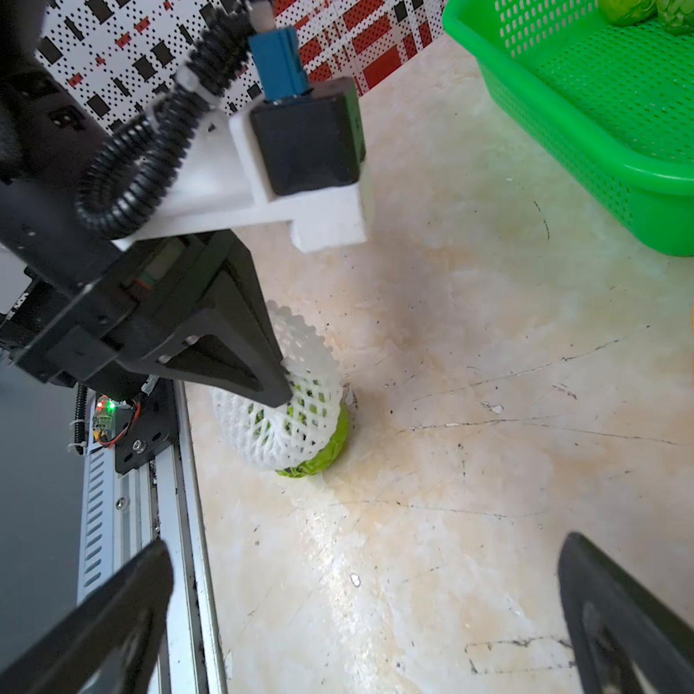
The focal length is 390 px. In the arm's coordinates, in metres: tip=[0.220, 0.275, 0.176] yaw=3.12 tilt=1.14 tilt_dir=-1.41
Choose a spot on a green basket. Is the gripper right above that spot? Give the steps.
Green basket: at (684, 124)
Going straight down, the gripper lands at: (470, 618)
Gap right in the image ≈ 0.229 m
Gap up in the image ≈ 0.310 m
Image right, in the arm's axes = (cos(yaw), sin(yaw)) = (cos(3.12), sin(3.12)) = (-1.000, 0.022)
Image up, in the arm's axes = (-sin(yaw), cos(yaw)) = (-0.022, -1.000)
Move = gap right * image right + gap up * image up = 0.229 * (-1.000, 0.022) + 0.310 * (-0.022, -1.000) = (-0.236, -0.305) m
New position = tip + move = (0.220, 0.275) + (-0.236, -0.305) = (-0.016, -0.030) m
Length of the move = sqrt((-0.236)^2 + (-0.305)^2) = 0.386 m
Lined up (within 0.02 m)? 0.386 >= 0.02, so no
